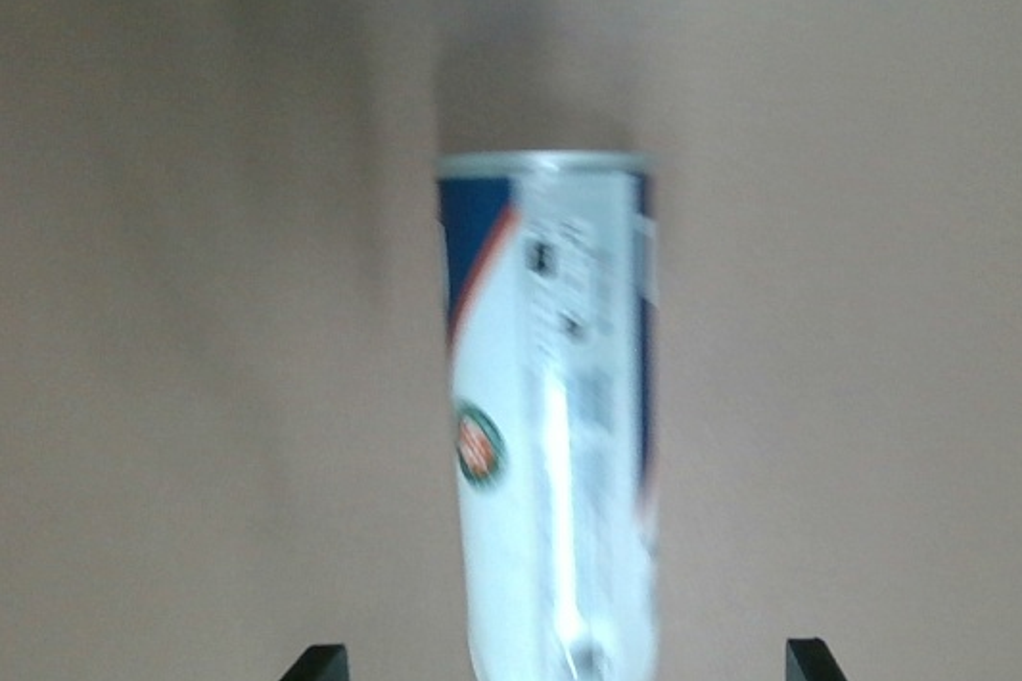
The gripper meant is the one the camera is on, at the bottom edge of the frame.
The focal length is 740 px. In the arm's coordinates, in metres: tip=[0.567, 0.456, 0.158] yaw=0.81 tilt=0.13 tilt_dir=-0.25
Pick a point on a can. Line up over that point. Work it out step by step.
Can: pixel (553, 436)
Spot straight below the gripper: (566, 509)
Gap right in the image ≈ -0.003 m
Gap up in the image ≈ 0.025 m
Image right, in the arm's axes = (cos(yaw), sin(yaw)) = (cos(0.81), sin(0.81)) = (0.689, 0.724)
Image up, in the arm's axes = (-sin(yaw), cos(yaw)) = (-0.724, 0.689)
Move = gap right · image right + gap up · image up = -0.003 · (0.689, 0.724) + 0.025 · (-0.724, 0.689) = (-0.020, 0.015) m
New position = tip + move = (0.567, 0.456) + (-0.020, 0.015) = (0.547, 0.471) m
Distance to move = √((-0.020)² + 0.015²) = 0.025 m
Lined up before moving (within 0.02 m)? 0.025 ≥ 0.02, so no
